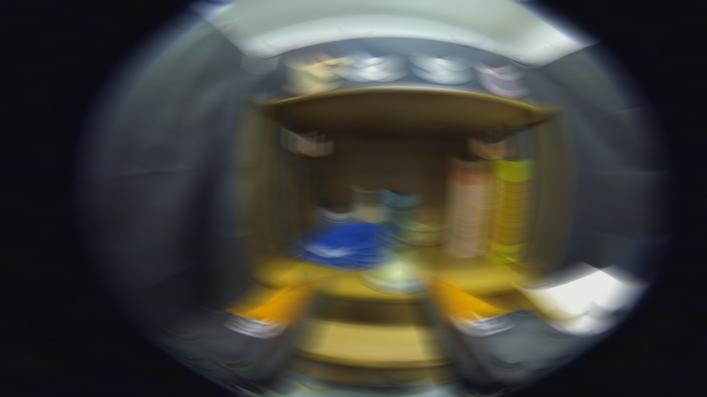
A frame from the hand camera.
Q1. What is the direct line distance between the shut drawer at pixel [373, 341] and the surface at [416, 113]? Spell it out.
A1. Twenty-three inches.

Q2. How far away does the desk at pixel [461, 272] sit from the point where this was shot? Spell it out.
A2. Fifteen inches.

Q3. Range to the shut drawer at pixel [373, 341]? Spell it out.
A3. Eleven inches.

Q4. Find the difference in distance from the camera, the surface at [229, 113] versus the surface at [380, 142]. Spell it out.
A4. Ten inches.

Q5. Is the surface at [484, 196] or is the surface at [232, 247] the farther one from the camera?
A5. The surface at [232, 247].

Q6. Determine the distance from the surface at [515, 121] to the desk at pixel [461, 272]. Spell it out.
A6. Seventeen inches.

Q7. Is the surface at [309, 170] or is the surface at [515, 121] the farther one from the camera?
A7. The surface at [309, 170].

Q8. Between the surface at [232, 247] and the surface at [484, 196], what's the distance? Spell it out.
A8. Forty-seven inches.

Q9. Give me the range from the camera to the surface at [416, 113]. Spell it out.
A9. Sixteen inches.

